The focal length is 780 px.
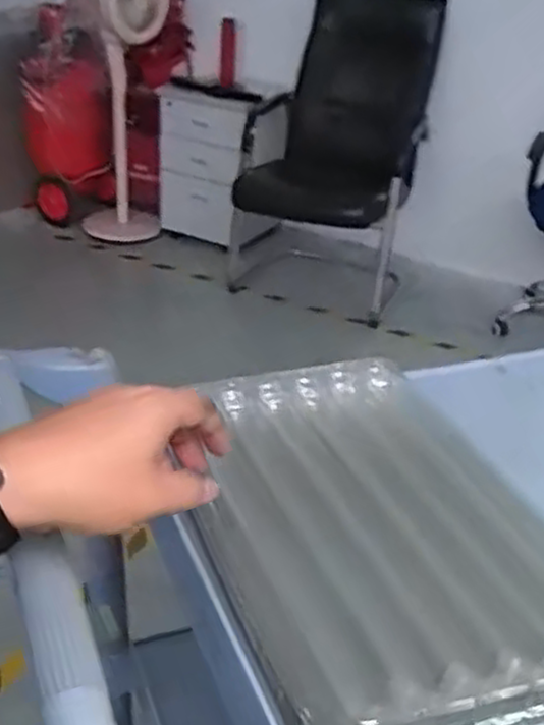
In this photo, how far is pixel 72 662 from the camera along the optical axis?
351 mm

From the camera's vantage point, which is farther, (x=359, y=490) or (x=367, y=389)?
(x=367, y=389)

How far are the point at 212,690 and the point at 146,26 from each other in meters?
2.33

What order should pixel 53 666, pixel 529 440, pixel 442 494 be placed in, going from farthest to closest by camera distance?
pixel 529 440, pixel 442 494, pixel 53 666

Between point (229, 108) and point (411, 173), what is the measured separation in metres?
0.62

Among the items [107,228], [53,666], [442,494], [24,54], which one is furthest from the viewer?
[107,228]

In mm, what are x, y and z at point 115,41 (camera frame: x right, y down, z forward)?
(-512, -1041, 2677)

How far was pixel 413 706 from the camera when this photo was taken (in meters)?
0.40

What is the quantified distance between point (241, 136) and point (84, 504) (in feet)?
7.69

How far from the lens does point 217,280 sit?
2663mm

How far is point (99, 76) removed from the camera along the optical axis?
263.5 centimetres

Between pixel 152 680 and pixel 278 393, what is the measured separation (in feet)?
1.37

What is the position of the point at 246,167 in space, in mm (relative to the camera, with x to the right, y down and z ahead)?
(-82, -613, 2563)

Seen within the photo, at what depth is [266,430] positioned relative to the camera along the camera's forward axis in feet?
2.11

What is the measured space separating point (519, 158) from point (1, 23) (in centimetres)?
156.8

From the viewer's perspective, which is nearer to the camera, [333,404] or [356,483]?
[356,483]

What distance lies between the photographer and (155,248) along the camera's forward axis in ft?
9.02

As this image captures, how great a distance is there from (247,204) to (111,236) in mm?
507

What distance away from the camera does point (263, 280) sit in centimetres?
265.7

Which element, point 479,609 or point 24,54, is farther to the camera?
point 24,54

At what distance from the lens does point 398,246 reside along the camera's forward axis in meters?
2.69

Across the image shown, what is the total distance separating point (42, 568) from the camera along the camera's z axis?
395 millimetres

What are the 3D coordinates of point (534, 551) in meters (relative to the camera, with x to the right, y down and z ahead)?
(0.189, 0.137, 0.549)
